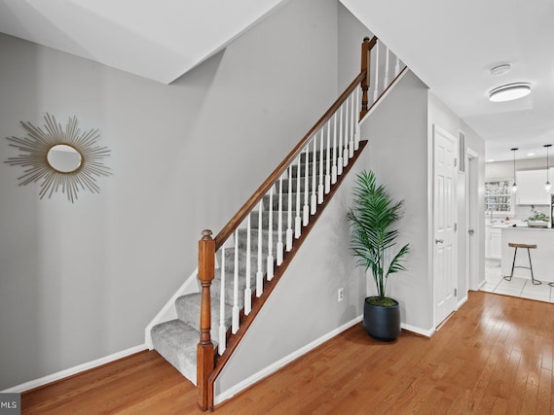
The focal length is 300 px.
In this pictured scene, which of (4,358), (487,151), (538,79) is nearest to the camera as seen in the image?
(4,358)

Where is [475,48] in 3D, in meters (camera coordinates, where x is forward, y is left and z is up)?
(2.26, -1.45, 1.17)

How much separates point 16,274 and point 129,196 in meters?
0.92

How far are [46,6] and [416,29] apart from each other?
2248 millimetres

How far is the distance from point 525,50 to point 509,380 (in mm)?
2473

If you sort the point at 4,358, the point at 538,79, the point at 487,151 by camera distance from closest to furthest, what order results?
the point at 4,358
the point at 538,79
the point at 487,151

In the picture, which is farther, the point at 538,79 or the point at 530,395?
the point at 538,79

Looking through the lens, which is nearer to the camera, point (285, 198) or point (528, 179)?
point (285, 198)

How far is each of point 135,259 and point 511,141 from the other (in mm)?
6218

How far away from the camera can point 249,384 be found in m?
2.17

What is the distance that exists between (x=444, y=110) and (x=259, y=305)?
3.02 m

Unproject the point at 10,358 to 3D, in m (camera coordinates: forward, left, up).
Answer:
(1.96, 1.81, -1.02)

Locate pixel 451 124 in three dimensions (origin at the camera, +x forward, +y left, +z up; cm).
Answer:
(368, -207, 99)

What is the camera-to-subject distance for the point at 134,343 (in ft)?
8.41

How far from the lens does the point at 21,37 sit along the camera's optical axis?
194 cm

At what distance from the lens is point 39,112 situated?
6.72 ft

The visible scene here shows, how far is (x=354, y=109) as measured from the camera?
368 cm

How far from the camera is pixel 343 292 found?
3153 millimetres

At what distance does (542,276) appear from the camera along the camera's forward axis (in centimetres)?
535

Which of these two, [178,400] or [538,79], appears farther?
[538,79]

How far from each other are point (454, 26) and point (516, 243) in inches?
200

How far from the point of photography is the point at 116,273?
2430mm

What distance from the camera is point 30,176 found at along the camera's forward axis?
2.02 m
